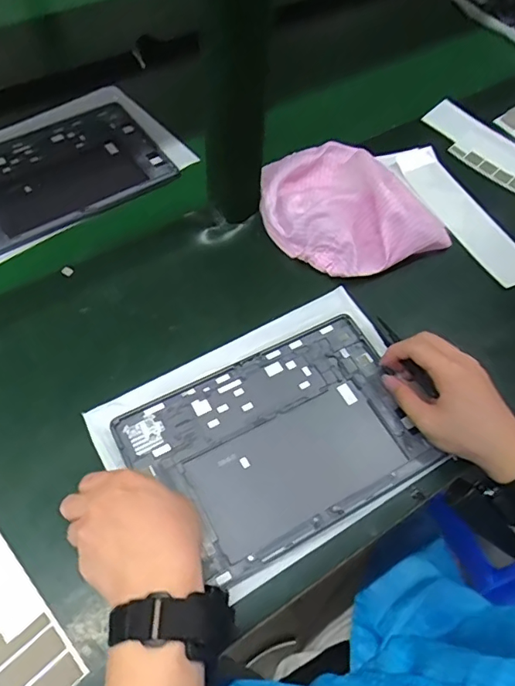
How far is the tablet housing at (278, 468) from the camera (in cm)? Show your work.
Opposite edges: (126, 466), (358, 329)
Real span: about 24.2 cm
Apparent span = sqrt((358 - 126)^2 + (466 - 329)^2) = 269 px
Focal length: about 510 px
Distance = focal length * real span / apparent span = 510 * 24.2 / 269 = 45.9 cm
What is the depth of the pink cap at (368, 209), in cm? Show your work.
Opposite edges: (262, 223), (441, 223)
Real span: about 20.7 cm
Apparent span = 441 - 262 = 179 px
Distance = focal length * real span / apparent span = 510 * 20.7 / 179 = 59.0 cm
